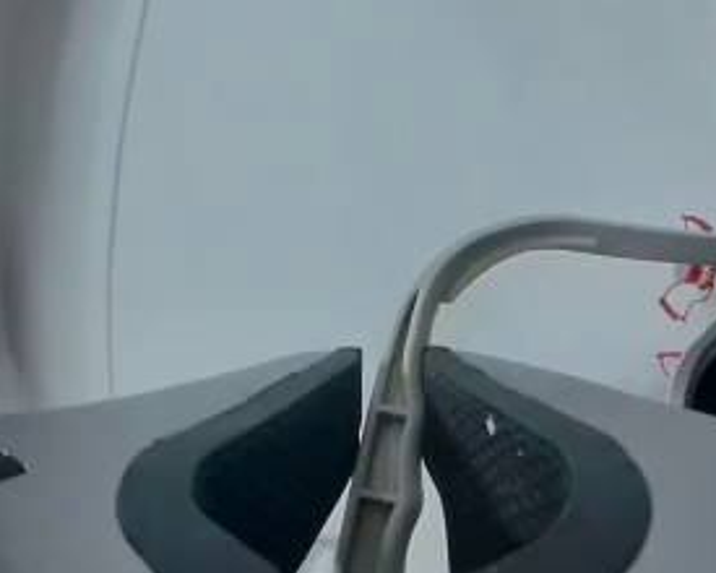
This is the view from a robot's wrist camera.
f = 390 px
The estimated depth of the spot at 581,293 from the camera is 834 mm.
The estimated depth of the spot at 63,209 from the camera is 1305 mm.
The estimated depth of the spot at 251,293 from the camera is 1135 mm.
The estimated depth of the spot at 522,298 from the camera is 875 mm.
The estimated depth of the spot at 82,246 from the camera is 1315 mm.
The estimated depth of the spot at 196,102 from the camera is 1025 mm.
